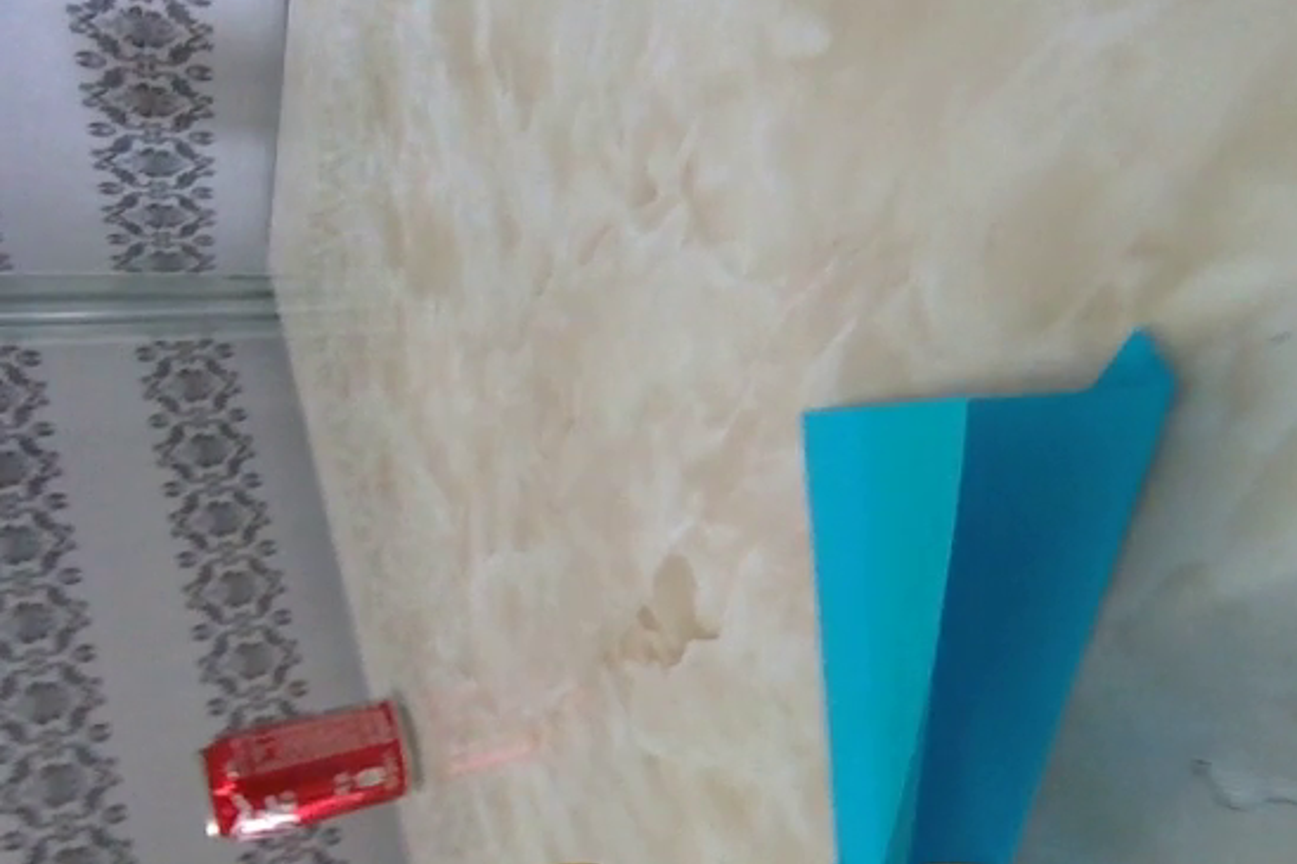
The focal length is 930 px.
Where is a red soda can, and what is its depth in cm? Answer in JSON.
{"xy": [297, 772], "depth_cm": 54.4}
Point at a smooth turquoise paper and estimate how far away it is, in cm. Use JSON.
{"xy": [971, 519], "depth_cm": 13.0}
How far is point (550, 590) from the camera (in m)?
0.336
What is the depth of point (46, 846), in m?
0.631
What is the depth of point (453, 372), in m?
0.389
